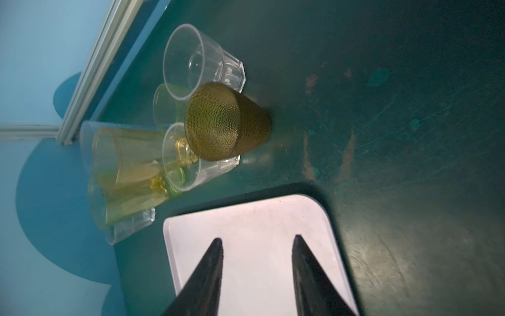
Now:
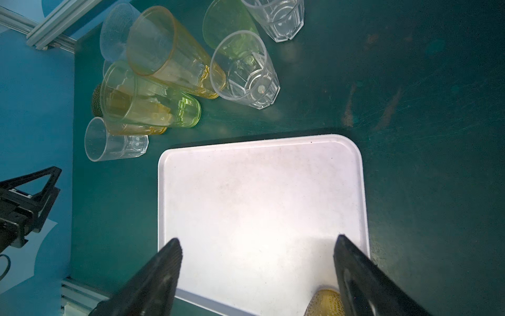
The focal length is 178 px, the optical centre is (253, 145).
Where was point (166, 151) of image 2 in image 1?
[166, 219]
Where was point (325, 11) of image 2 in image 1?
[261, 61]
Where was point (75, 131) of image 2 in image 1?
hidden
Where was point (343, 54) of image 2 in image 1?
[288, 103]
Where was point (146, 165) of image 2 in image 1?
[158, 231]
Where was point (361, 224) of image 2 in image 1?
[349, 289]
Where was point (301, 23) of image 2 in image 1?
[243, 78]
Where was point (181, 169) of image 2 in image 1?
[182, 233]
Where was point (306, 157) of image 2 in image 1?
[279, 217]
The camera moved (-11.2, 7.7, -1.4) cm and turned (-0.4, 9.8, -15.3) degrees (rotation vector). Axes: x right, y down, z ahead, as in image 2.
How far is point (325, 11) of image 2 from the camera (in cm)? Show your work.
Match in image 1: (261, 61)
Lens distortion: small, but non-square pixels can throw off triangulation
Estimated depth: about 27.2 cm
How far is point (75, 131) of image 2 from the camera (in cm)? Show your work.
Match in image 1: hidden, so can't triangulate
Estimated depth: about 57.1 cm
